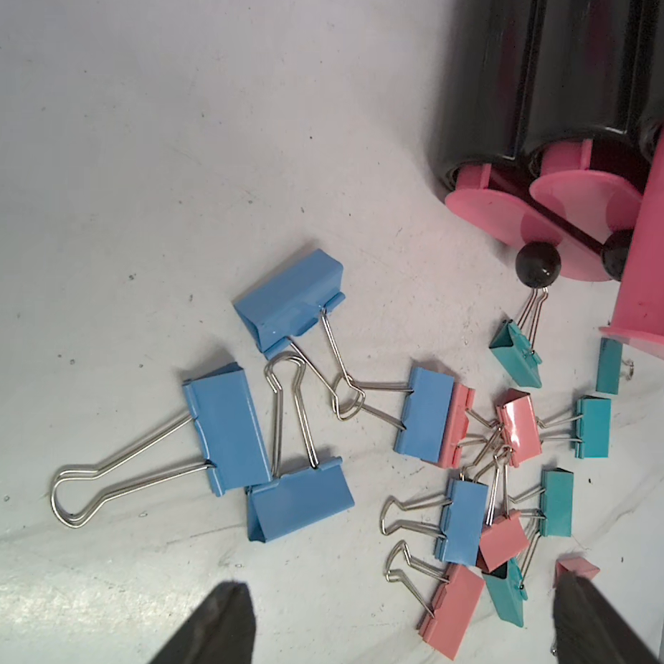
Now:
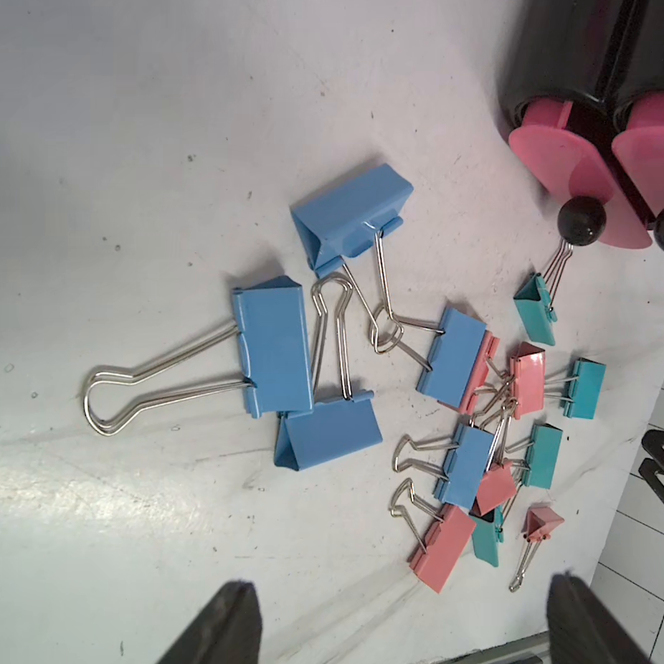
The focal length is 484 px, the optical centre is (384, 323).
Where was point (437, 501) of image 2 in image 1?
[440, 562]
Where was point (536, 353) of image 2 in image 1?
[522, 397]
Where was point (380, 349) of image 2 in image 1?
[343, 416]
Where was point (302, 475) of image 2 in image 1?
[279, 547]
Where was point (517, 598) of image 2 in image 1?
hidden
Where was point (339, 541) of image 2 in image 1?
[333, 611]
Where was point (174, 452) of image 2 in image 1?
[144, 537]
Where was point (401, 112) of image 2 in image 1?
[330, 201]
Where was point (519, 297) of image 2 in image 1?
[494, 345]
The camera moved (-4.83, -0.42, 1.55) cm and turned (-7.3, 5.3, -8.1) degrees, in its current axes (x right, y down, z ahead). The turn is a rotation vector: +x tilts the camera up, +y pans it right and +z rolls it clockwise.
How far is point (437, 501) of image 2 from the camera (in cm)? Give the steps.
Match in image 1: (440, 562)
Lens distortion: small, but non-square pixels can throw off triangulation
Depth ≈ 33.8 cm
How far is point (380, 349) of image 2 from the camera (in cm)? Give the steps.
Match in image 1: (343, 416)
Lens distortion: small
Corrected for the turn = (343, 416) rotated by (7.3, -5.3, 8.1) degrees = (290, 344)
Parallax in x = 290 - 380 = -90 px
Pixels from centre = 290 - 384 = -94 px
Depth = (focal length × move right - pixels from centre × move ahead) / parallax = (484 × (-4.83) - (-94) × 1.55) / (-90) = (-2337.72 - (-145.7)) / (-90) = -2192.02 / (-90) = 24.4 cm
